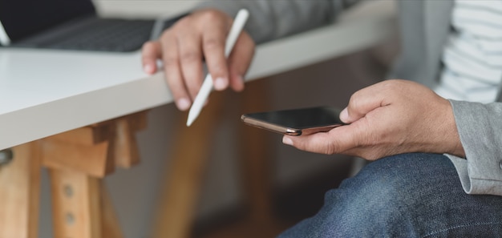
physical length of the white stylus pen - 6.0 inches
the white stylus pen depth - 46.7 inches
